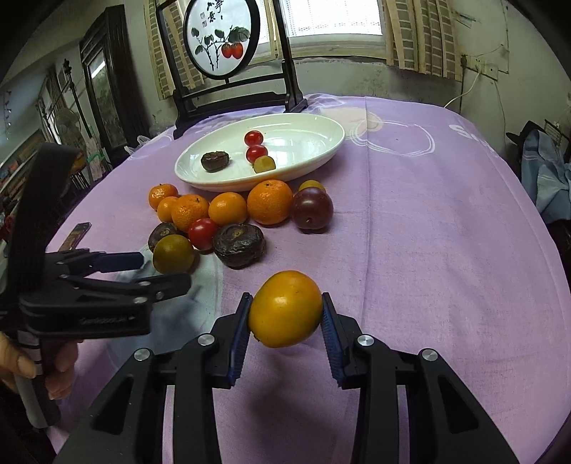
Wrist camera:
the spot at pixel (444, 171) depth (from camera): 0.225 m
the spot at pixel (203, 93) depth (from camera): 0.474 m
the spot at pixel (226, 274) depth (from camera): 0.180 m
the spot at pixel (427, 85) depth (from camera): 0.668 m
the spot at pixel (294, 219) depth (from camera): 0.196 m
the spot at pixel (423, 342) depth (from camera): 0.114 m
